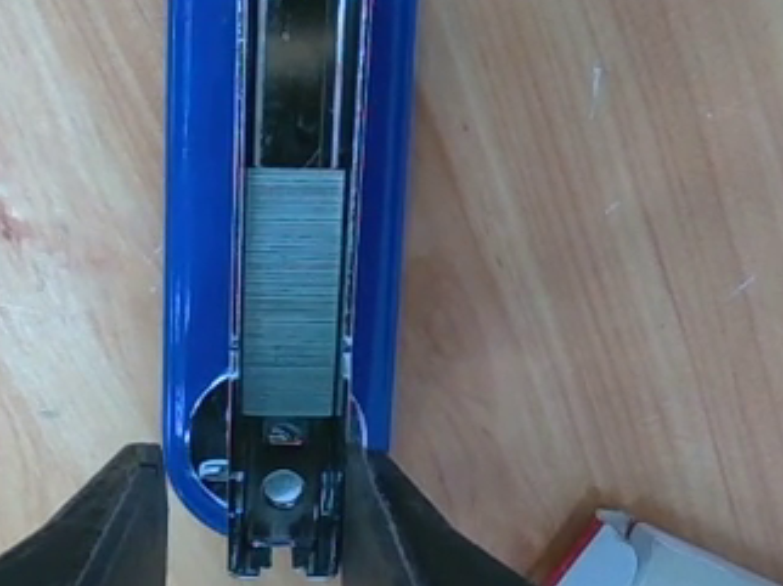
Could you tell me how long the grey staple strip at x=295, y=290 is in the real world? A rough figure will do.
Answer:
3 centimeters
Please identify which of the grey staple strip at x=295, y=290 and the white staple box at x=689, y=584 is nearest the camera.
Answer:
The grey staple strip
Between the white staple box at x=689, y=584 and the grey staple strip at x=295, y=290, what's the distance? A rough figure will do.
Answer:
10 centimeters
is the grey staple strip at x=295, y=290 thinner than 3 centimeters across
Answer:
Yes
